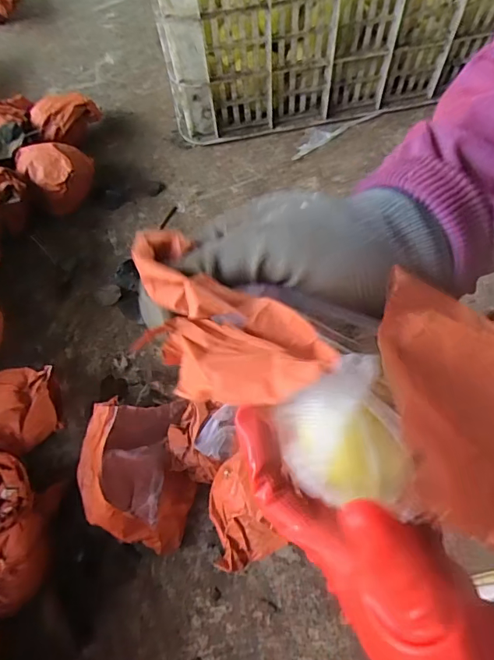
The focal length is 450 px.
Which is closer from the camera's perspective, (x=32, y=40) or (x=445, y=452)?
(x=445, y=452)

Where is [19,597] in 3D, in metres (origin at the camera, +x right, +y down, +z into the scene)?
(-0.200, 0.235, 0.399)

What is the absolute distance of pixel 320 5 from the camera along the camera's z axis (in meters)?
0.548

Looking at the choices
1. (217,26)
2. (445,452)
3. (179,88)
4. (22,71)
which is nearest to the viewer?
(445,452)

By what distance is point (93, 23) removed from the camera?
80.2 cm

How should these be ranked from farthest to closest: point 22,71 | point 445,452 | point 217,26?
1. point 22,71
2. point 217,26
3. point 445,452

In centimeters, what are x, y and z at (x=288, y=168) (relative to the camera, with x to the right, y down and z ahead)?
(6.2, -23.8, 67.0)

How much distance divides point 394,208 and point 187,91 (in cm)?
51.8

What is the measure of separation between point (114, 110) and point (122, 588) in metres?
0.671

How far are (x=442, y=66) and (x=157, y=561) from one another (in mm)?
753

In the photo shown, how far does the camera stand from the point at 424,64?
2.146 ft

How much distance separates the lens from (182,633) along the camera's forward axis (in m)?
0.429

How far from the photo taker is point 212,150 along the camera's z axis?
68.5cm

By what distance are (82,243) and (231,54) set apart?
314mm

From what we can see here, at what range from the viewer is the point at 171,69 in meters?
0.603

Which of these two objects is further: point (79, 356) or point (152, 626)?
point (79, 356)

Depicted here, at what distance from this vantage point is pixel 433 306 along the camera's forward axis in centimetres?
17.8

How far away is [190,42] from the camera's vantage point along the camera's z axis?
1.799 feet

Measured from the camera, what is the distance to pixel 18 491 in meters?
0.423

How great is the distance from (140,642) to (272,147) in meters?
0.644

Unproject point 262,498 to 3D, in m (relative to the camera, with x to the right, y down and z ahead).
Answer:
(0.008, 0.086, 0.232)

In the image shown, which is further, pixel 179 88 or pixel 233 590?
pixel 179 88

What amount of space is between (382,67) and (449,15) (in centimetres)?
9.8
